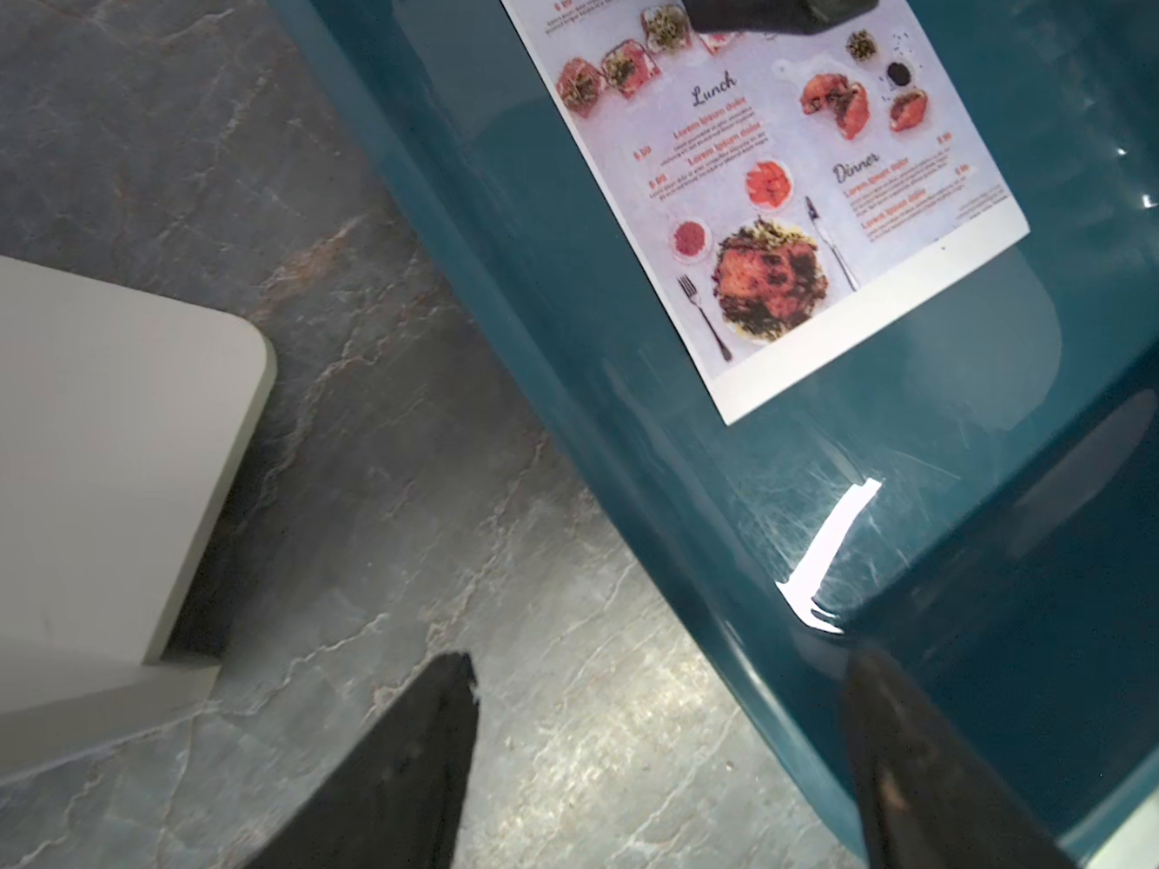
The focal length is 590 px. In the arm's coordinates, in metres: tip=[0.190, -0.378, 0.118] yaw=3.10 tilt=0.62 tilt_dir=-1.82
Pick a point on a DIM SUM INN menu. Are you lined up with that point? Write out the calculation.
DIM SUM INN menu: at (798, 176)
Where the gripper would land if lowered vertically: (601, 560)
Error right in the image ≈ 0.070 m
Error up in the image ≈ 0.126 m
Image right, in the arm's axes = (cos(yaw), sin(yaw)) = (cos(3.10), sin(3.10)) = (-0.999, 0.042)
Image up, in the arm's axes = (-sin(yaw), cos(yaw)) = (-0.042, -0.999)
Move = error right · image right + error up · image up = 0.070 · (-0.999, 0.042) + 0.126 · (-0.042, -0.999) = (-0.075, -0.123) m
Target = tip + move = (0.190, -0.378) + (-0.075, -0.123) = (0.115, -0.501) m
Distance to move = √((-0.075)² + (-0.123)²) = 0.144 m
Lined up (within 0.02 m)? 0.144 ≥ 0.02, so no
